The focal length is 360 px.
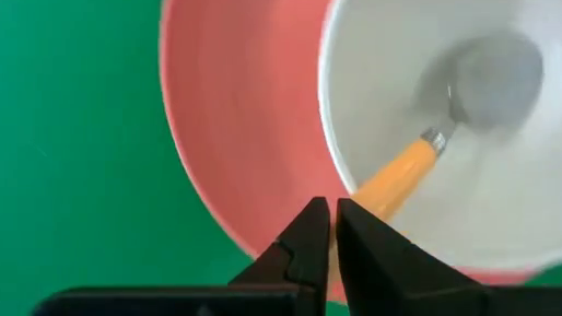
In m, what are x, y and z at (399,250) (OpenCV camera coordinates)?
(0.024, 0.018, 0.070)

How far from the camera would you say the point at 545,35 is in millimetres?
168

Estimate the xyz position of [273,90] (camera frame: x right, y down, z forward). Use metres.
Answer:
(-0.004, -0.039, 0.205)

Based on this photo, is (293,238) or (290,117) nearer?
(293,238)

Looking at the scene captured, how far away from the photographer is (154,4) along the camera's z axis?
0.659ft

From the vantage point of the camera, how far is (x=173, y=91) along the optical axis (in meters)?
0.179

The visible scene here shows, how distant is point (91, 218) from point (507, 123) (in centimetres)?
25.1

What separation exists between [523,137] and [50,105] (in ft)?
0.869

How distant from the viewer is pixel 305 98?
20.7 cm

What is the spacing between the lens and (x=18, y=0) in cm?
19.8

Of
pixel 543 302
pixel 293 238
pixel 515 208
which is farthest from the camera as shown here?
pixel 515 208

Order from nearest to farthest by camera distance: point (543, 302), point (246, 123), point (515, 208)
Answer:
point (543, 302), point (515, 208), point (246, 123)

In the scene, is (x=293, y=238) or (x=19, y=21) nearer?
(x=293, y=238)

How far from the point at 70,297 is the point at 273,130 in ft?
0.575

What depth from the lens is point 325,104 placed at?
0.465 ft

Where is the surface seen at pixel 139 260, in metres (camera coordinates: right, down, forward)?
(-0.090, 0.065, 0.231)

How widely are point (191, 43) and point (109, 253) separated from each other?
0.142 meters

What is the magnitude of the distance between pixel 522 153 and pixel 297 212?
0.413 ft

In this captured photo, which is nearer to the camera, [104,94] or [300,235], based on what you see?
[300,235]

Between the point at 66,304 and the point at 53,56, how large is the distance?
0.696ft

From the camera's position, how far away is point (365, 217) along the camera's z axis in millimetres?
88

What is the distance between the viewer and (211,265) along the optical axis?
233 millimetres

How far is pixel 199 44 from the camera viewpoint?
182 millimetres
